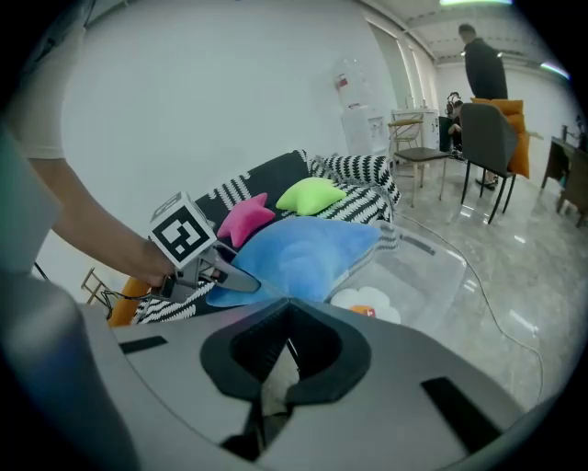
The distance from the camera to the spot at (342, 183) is 823 mm.
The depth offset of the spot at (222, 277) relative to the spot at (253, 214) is -505 mm.
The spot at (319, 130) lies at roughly 1062 mm from the camera.
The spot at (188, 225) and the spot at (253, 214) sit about 560 mm from each other.
